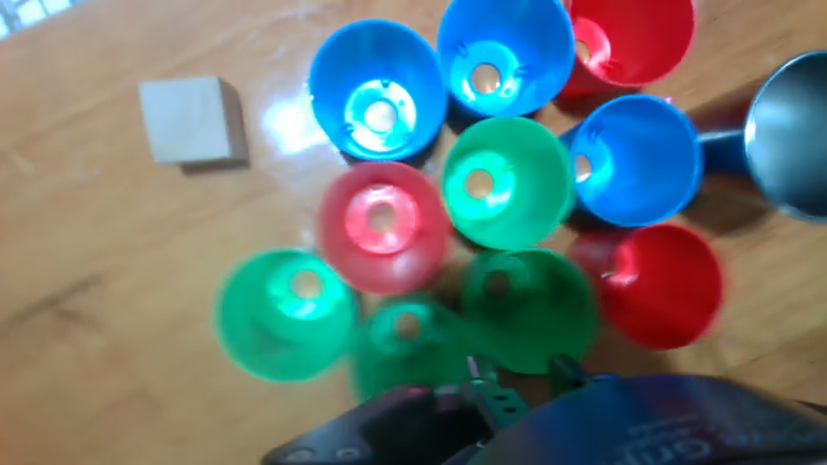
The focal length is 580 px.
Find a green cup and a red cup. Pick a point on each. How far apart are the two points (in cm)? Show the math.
Green cup: pixel (509, 172), depth ≈ 42.4 cm
Red cup: pixel (650, 265), depth ≈ 42.4 cm
Difference in the image plane ≈ 12.2 cm
Depth difference = 42.4 - 42.4 = 0.0 cm
Total distance = √(difference in the image plane² + depth difference²) = √(12.2² + 0.0²) = 12.2 cm
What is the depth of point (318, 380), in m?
0.429
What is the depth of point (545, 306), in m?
0.408
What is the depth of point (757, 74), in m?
0.437
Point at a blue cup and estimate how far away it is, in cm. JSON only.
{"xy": [377, 88], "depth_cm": 41.5}
